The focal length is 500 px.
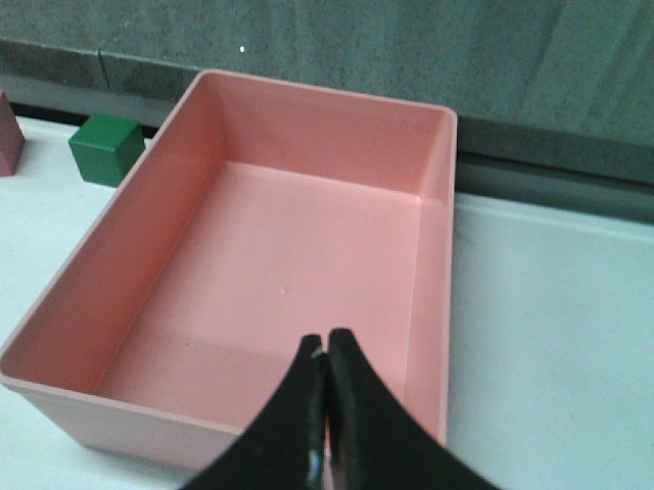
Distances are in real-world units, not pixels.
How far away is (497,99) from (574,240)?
15.8cm

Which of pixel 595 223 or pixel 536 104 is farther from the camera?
pixel 595 223

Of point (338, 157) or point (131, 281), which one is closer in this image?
point (131, 281)

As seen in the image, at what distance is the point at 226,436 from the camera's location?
25.7cm

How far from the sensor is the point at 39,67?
1.680 ft

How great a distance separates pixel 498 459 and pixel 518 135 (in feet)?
0.915

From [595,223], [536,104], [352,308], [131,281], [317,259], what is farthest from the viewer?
[595,223]

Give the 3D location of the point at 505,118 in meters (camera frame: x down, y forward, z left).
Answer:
(-0.105, 0.464, -0.166)

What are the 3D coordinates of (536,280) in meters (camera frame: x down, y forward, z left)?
(0.043, 0.460, -0.194)

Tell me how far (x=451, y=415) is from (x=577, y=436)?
91mm

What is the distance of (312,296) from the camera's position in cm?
42.7

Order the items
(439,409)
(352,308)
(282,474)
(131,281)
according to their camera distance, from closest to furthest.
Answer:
(282,474), (439,409), (131,281), (352,308)

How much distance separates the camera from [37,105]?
0.566 m

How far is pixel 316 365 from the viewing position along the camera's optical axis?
9.5 centimetres

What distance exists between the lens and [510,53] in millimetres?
550

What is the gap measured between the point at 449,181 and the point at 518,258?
5.25 inches

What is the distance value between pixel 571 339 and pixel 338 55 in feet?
1.136

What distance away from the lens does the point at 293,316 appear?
1.352ft

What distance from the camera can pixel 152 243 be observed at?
0.414 metres

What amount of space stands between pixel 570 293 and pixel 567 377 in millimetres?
87

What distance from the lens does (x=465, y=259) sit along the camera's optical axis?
1.548 feet

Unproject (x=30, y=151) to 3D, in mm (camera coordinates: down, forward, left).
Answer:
(-85, 530, 306)

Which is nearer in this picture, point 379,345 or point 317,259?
point 379,345
